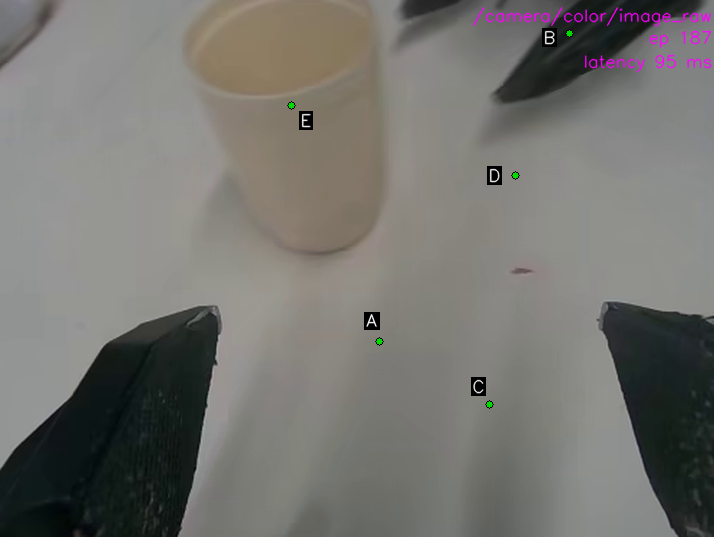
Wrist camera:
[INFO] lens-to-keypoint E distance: 6 inches
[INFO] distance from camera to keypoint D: 9 inches
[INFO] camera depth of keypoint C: 7 inches
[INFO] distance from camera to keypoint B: 8 inches
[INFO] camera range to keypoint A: 8 inches
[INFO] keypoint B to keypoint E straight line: 4 inches
